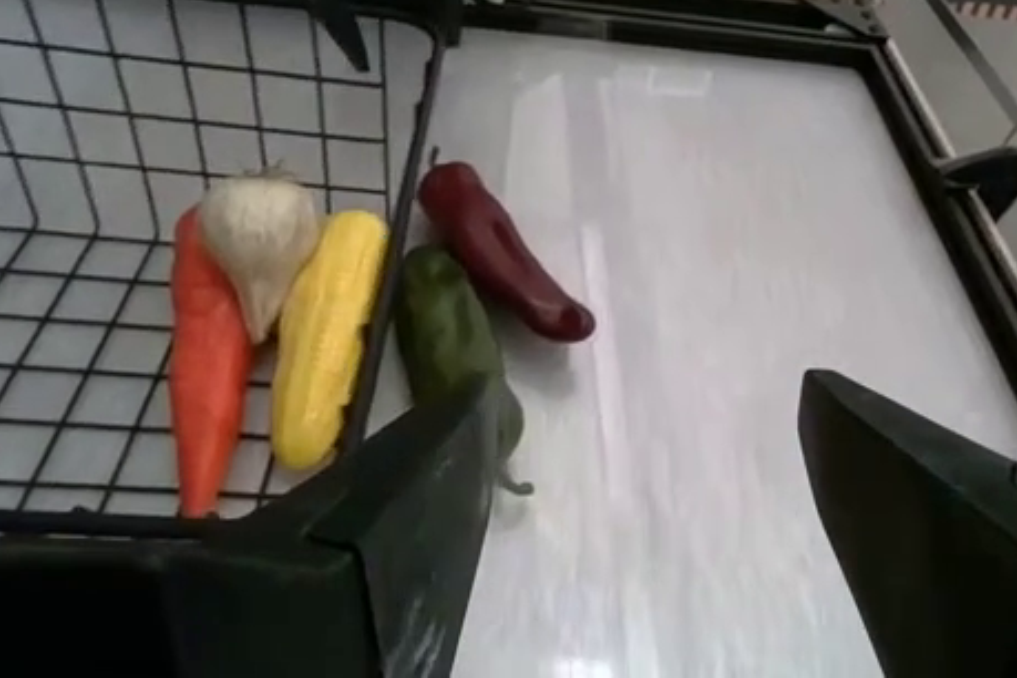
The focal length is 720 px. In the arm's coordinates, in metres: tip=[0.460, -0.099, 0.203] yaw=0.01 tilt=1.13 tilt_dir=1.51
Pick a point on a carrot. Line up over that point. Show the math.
Carrot: pixel (204, 379)
Going straight down, the gripper lands: below the image
Offset right in the image: about -0.135 m
Offset up in the image: about 0.109 m
Image right, in the arm's axes = (cos(yaw), sin(yaw)) = (cos(0.01), sin(0.01)) = (1.000, 0.010)
Image up, in the arm's axes = (-sin(yaw), cos(yaw)) = (-0.010, 1.000)
Move = offset right * image right + offset up * image up = -0.135 * (1.000, 0.010) + 0.109 * (-0.010, 1.000) = (-0.136, 0.108) m
New position = tip + move = (0.460, -0.099) + (-0.136, 0.108) = (0.324, 0.009) m
Length of the move = sqrt((-0.136)^2 + 0.108^2) = 0.174 m
Lined up to begin with (within 0.02 m)? 0.174 >= 0.02, so no
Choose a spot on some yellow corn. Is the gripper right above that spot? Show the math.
Yellow corn: pixel (326, 333)
Going straight down, the gripper lands: below the image
Offset right in the image: about -0.091 m
Offset up in the image: about 0.133 m
Image right, in the arm's axes = (cos(yaw), sin(yaw)) = (cos(0.01), sin(0.01)) = (1.000, 0.010)
Image up, in the arm's axes = (-sin(yaw), cos(yaw)) = (-0.010, 1.000)
Move = offset right * image right + offset up * image up = -0.091 * (1.000, 0.010) + 0.133 * (-0.010, 1.000) = (-0.092, 0.132) m
New position = tip + move = (0.460, -0.099) + (-0.092, 0.132) = (0.368, 0.033) m
Length of the move = sqrt((-0.092)^2 + 0.132^2) = 0.161 m
Lined up (within 0.02 m)? 0.161 >= 0.02, so no
